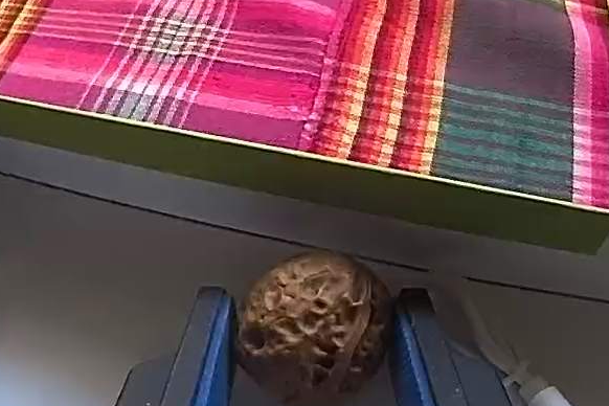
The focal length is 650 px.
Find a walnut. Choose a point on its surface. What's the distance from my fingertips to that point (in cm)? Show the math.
Where the fingertips would meet: pixel (311, 323), depth ≈ 12.9 cm
Walnut: pixel (313, 319), depth ≈ 10.7 cm
Forward = object depth - fingertip depth = 10.7 - 12.9 = -2.2 cm
Right of the fingertips ≈ 0.0 cm
Down from the fingertips ≈ -0.7 cm
Distance = √(forward² + right² + down²) = √((-2.2)² + 0.0² + (-0.7)²) = 2.3 cm
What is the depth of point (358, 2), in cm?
19.1
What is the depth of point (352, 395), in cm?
11.2
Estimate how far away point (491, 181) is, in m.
0.15
